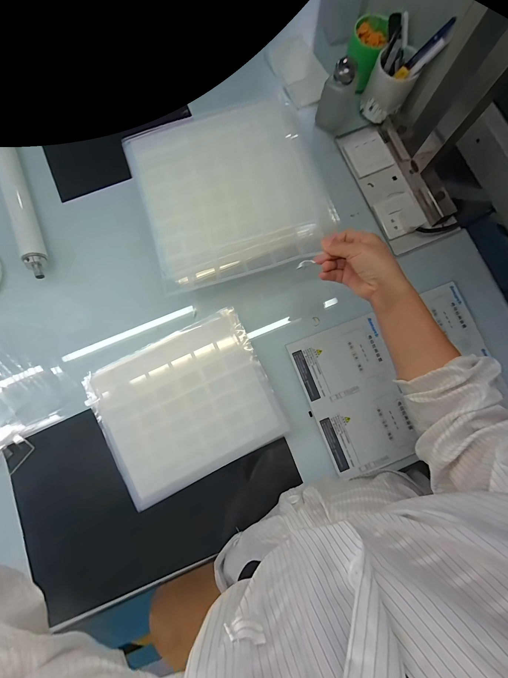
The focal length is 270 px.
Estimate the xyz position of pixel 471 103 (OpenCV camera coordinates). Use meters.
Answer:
(0.345, -0.375, 0.433)

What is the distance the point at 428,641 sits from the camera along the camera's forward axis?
138 millimetres

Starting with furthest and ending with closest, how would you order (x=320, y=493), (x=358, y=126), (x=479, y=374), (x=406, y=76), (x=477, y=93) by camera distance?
(x=358, y=126) > (x=406, y=76) > (x=477, y=93) > (x=320, y=493) > (x=479, y=374)

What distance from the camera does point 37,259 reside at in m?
0.52

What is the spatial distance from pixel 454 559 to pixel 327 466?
1.049ft

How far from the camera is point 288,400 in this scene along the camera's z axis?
1.714ft

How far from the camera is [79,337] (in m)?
0.53

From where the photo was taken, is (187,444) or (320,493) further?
(187,444)

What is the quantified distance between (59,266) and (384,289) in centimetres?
59.2

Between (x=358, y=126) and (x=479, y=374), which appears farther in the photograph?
(x=358, y=126)

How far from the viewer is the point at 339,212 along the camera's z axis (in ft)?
2.01

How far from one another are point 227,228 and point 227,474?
0.50 metres

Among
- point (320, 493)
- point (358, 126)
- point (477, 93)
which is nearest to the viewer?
point (320, 493)

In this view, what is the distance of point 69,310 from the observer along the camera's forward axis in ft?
1.75

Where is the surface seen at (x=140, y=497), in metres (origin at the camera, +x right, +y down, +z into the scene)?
(-0.184, 0.258, 0.442)

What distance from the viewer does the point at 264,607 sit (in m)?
0.20

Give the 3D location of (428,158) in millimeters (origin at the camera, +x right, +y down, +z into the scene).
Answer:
(350, -361, 546)

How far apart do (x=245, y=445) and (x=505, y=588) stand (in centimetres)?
33.4

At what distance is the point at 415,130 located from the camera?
603 millimetres

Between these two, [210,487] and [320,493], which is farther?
[210,487]

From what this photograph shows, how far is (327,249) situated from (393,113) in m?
0.46

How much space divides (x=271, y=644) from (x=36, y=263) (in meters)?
0.64

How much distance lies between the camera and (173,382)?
0.47m
